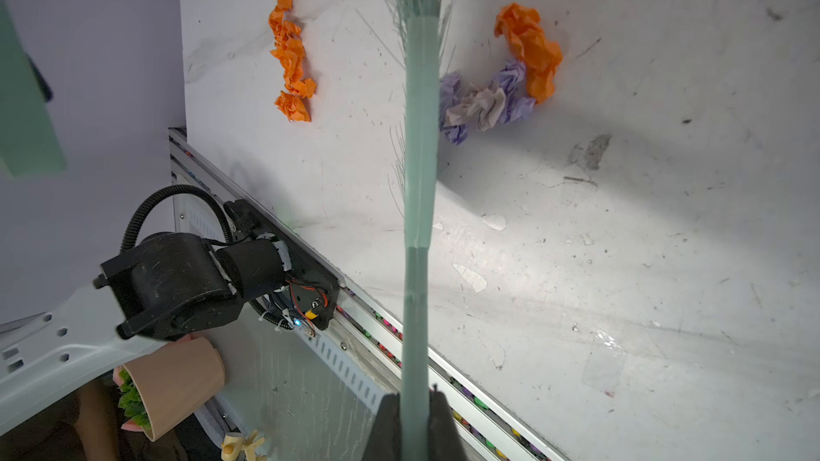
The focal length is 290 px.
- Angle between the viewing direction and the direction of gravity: 36 deg
